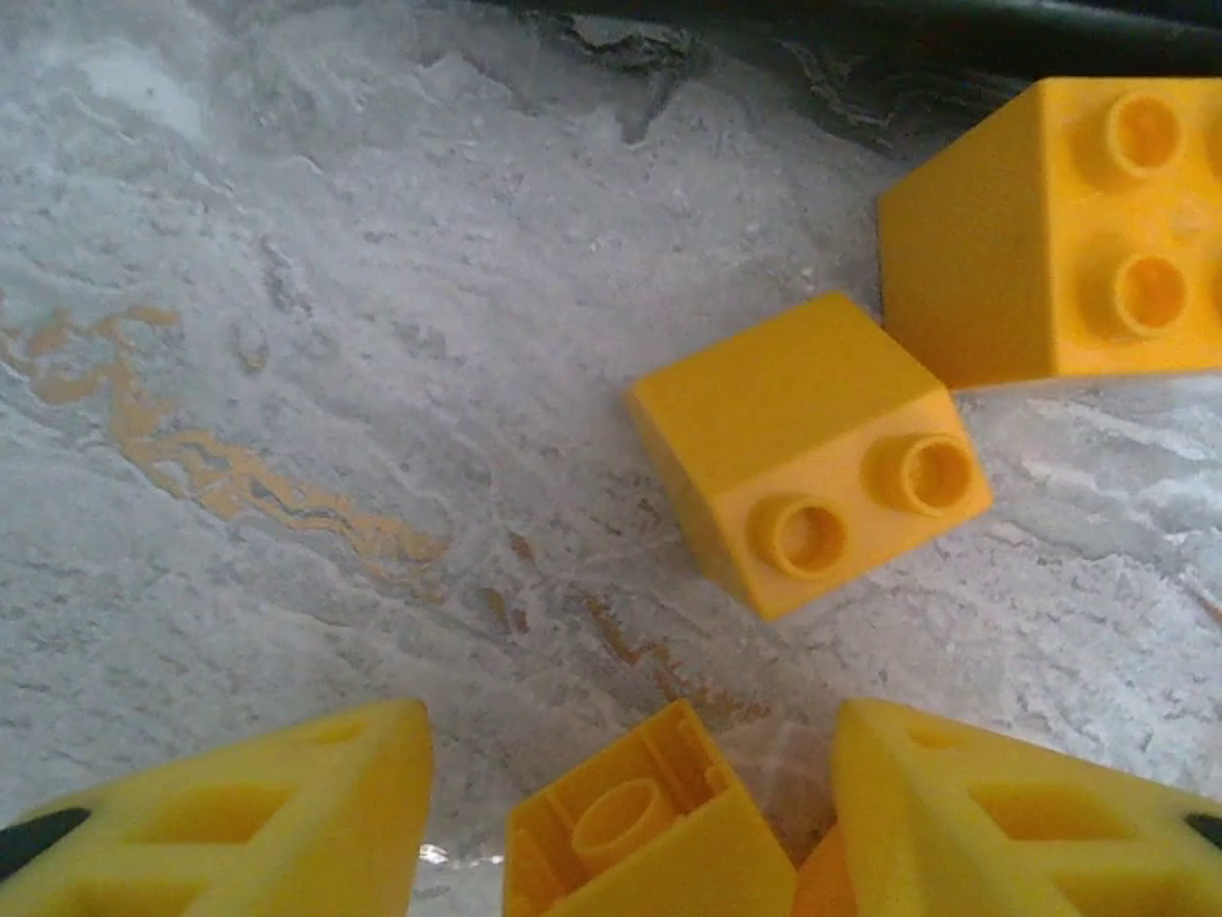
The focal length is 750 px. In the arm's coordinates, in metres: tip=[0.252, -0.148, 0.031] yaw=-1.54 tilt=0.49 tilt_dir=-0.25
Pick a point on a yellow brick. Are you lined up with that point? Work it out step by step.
Yellow brick: at (655, 849)
Where the gripper would land: (612, 697)
Gap right in the picture ≈ 0.001 m
Gap up in the picture ≈ -0.008 m
Picture right, in the arm's axes = (cos(yaw), sin(yaw)) = (cos(-1.54), sin(-1.54)) = (0.031, -1.000)
Picture up, in the arm's axes = (-sin(yaw), cos(yaw)) = (1.000, 0.031)
Move = gap right × picture right + gap up × picture up = 0.001 × (0.031, -1.000) + (-0.008) × (1.000, 0.031) = (-0.008, -0.001) m
New position = tip + move = (0.252, -0.148) + (-0.008, -0.001) = (0.244, -0.149) m
Distance to move = √((-0.008)² + (-0.001)²) = 0.008 m
Lined up (within 0.02 m)? 0.008 < 0.02, so yes
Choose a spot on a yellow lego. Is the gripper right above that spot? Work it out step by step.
Yellow lego: at (1051, 249)
Where the gripper would land: (612, 697)
Gap right in the picture ≈ 0.042 m
Gap up in the picture ≈ 0.056 m
Picture right, in the arm's axes = (cos(yaw), sin(yaw)) = (cos(-1.54), sin(-1.54)) = (0.031, -1.000)
Picture up, in the arm's axes = (-sin(yaw), cos(yaw)) = (1.000, 0.031)
Move = gap right × picture right + gap up × picture up = 0.042 × (0.031, -1.000) + 0.056 × (1.000, 0.031) = (0.057, -0.040) m
New position = tip + move = (0.252, -0.148) + (0.057, -0.040) = (0.309, -0.188) m
Distance to move = √(0.057² + (-0.040)²) = 0.070 m
Lined up (within 0.02 m)? 0.070 ≥ 0.02, so no
